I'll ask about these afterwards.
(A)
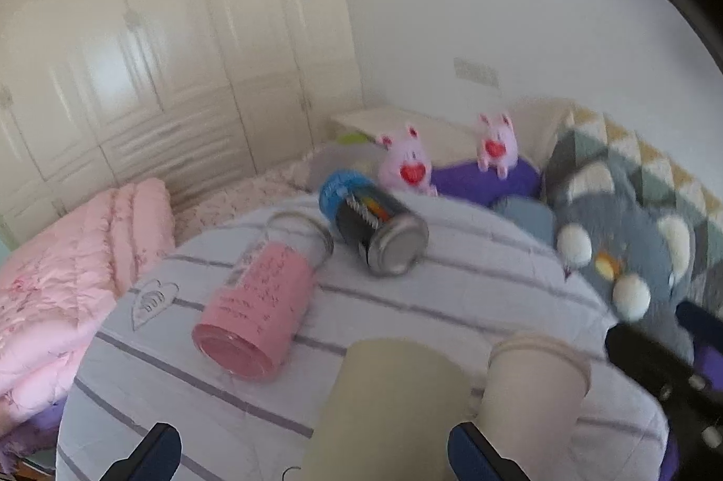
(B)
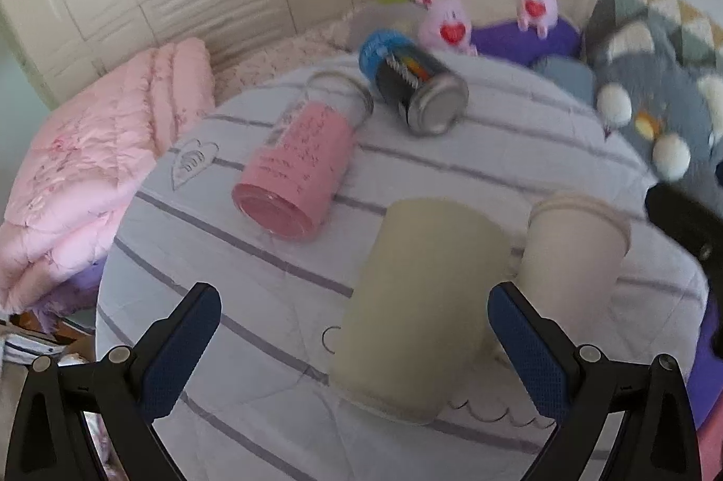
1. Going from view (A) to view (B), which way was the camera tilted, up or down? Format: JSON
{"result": "down"}
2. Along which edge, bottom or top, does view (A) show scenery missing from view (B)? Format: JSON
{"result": "top"}
